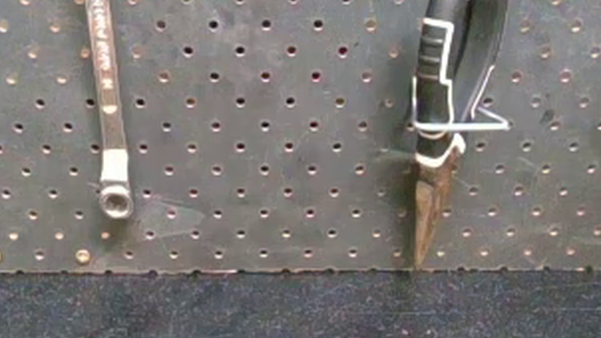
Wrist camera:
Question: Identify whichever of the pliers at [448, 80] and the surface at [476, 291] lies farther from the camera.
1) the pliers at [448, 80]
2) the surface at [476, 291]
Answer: 2

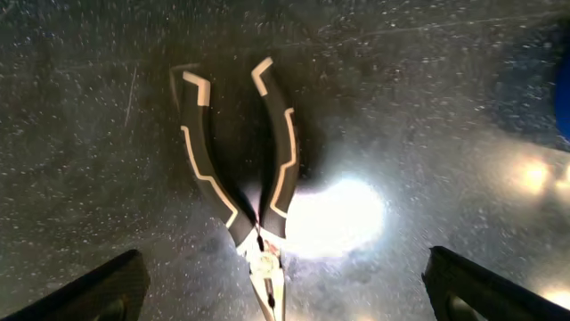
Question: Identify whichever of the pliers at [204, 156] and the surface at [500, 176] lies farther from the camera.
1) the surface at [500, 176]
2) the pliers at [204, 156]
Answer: 1

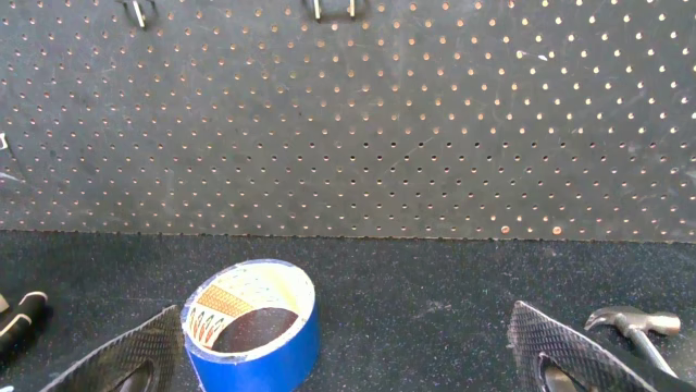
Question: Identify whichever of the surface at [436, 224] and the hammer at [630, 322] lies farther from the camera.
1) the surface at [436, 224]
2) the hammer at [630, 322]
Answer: 1

